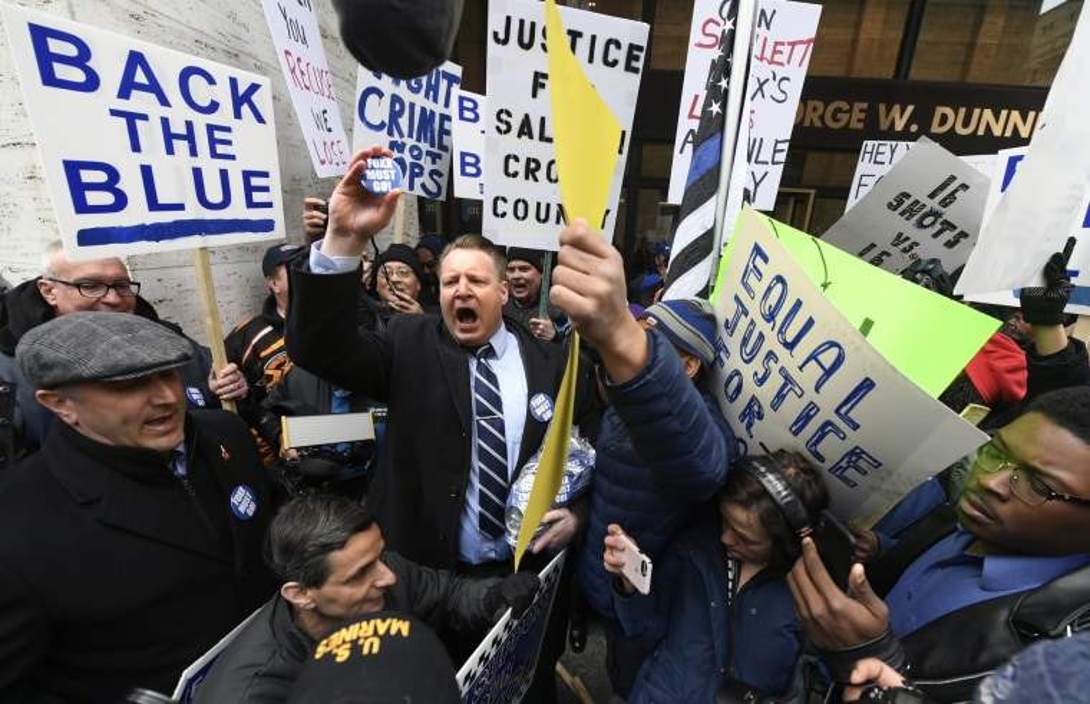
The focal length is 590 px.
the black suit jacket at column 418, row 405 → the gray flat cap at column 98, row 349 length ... 57.1 cm
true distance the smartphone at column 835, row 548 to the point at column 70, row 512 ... 113.2 cm
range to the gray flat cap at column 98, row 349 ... 90.6 cm
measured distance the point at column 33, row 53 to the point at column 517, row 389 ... 103.1 cm
